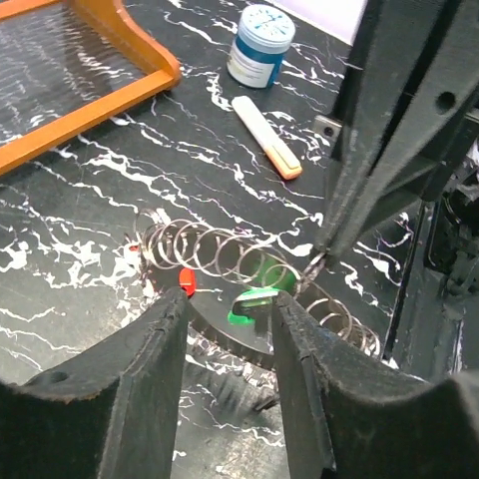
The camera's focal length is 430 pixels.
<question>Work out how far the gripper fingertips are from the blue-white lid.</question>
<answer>0.427 meters</answer>
